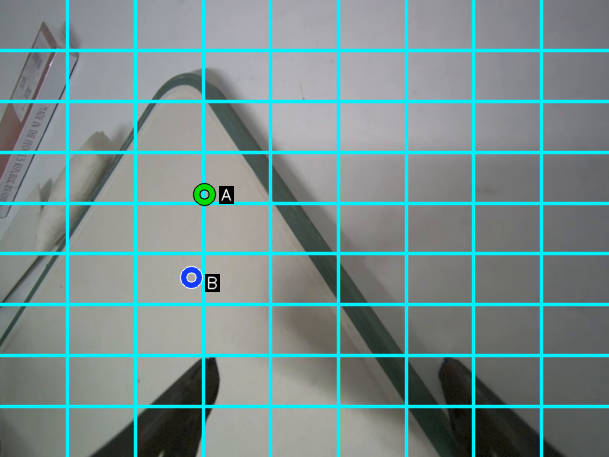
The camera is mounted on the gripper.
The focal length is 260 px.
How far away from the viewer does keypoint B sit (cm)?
15.4cm.
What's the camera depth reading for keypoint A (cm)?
15.5cm.
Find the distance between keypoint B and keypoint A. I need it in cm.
4.6cm.
